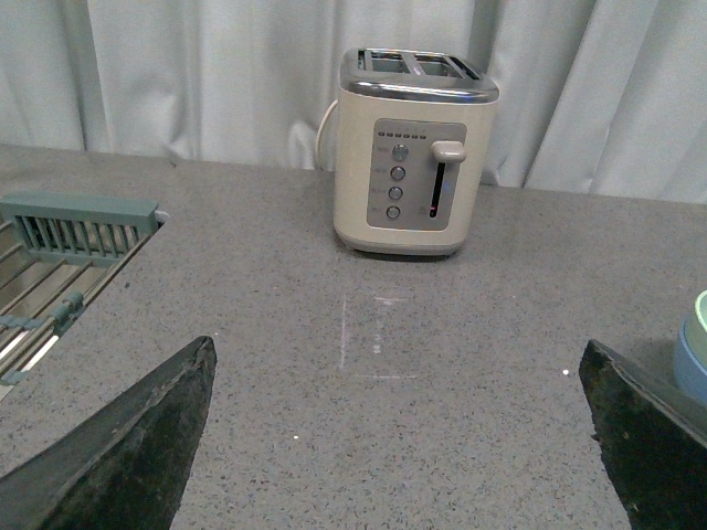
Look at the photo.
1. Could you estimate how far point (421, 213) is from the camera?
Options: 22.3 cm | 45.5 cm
45.5 cm
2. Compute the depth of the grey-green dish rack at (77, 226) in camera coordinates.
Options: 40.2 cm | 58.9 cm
58.9 cm
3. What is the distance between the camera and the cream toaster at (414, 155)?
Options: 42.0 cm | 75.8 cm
42.0 cm
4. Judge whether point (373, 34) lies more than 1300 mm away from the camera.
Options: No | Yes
No
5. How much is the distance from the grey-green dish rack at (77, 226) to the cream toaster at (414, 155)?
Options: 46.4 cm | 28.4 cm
46.4 cm
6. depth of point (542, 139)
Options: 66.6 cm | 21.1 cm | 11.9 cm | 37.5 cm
66.6 cm
